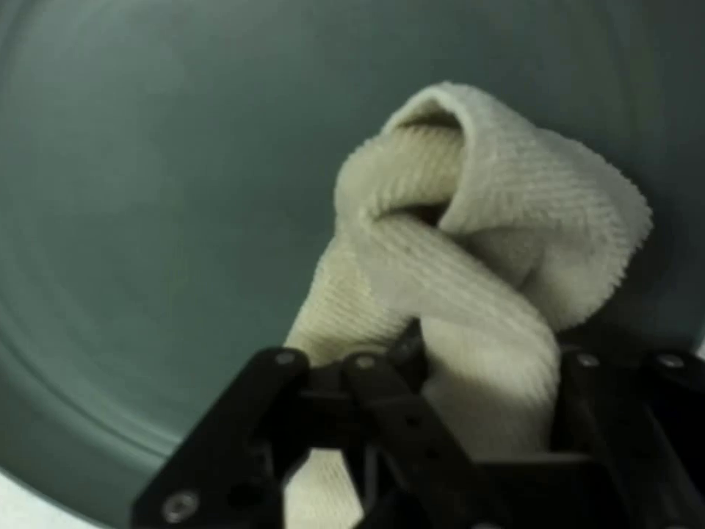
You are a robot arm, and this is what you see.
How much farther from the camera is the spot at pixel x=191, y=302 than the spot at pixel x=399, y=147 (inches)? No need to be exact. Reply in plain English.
That's about 2in.
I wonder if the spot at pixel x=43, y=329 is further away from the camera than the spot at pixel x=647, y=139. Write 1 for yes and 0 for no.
1
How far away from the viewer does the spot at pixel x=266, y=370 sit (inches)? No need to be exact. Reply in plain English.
The spot at pixel x=266, y=370 sits about 5in away.
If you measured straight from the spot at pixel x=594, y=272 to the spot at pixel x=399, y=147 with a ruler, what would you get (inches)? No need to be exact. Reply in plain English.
~2in
